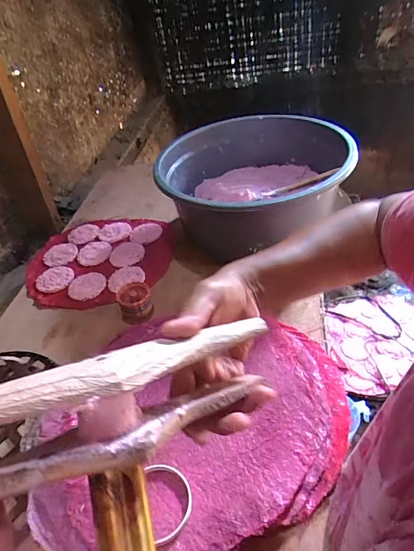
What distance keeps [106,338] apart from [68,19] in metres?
1.15

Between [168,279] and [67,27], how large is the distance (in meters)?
1.02

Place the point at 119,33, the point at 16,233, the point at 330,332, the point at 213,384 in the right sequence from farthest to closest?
the point at 119,33
the point at 330,332
the point at 16,233
the point at 213,384

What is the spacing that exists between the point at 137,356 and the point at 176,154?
0.76m

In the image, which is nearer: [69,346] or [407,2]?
[69,346]

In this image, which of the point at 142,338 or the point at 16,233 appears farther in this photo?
the point at 16,233

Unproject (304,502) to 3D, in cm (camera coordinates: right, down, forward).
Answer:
(11.6, 27.1, 45.9)

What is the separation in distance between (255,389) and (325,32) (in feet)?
7.38

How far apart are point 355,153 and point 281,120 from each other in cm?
27.7

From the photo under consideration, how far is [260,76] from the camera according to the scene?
2.10 meters

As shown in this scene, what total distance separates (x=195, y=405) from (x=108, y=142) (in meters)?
1.59

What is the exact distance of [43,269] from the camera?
900mm

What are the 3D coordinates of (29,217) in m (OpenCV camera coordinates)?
(-0.506, -0.164, 1.098)

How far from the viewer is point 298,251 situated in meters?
0.41

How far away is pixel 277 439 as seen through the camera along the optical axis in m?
0.51

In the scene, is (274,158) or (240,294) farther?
(274,158)

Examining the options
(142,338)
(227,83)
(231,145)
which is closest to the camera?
(142,338)

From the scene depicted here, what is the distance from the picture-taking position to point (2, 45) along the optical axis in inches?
39.16

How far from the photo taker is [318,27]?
1.99m

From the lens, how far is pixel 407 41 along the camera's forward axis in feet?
6.51

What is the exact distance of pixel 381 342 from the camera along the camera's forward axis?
3.966 feet

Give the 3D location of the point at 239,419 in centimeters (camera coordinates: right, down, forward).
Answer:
(2.5, 10.9, 29.1)

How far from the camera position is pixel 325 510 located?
456 mm
